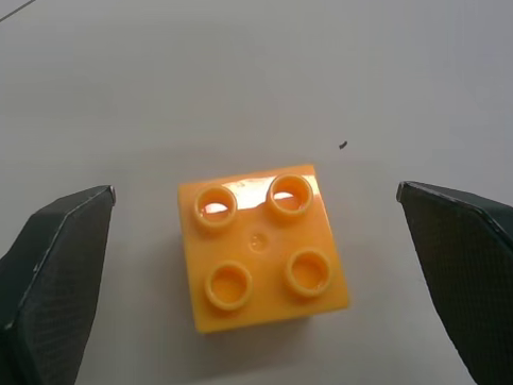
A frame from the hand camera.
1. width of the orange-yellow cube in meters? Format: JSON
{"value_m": 0.034}
